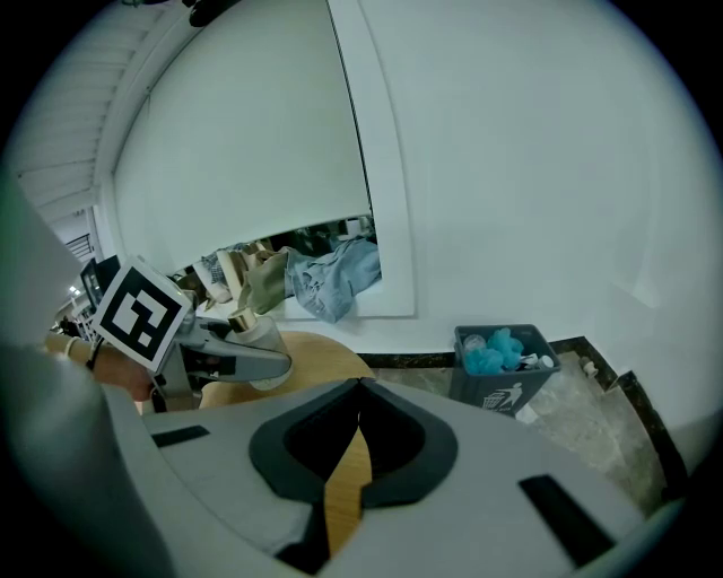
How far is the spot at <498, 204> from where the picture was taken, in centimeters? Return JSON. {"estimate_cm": 35.5}
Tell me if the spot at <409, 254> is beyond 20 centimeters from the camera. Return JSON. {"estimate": true}
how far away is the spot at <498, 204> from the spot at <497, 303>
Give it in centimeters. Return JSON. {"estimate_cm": 30.4}
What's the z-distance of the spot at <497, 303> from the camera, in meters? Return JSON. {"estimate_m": 0.472}
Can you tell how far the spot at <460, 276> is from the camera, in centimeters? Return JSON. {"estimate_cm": 46.2}
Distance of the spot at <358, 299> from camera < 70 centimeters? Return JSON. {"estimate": true}
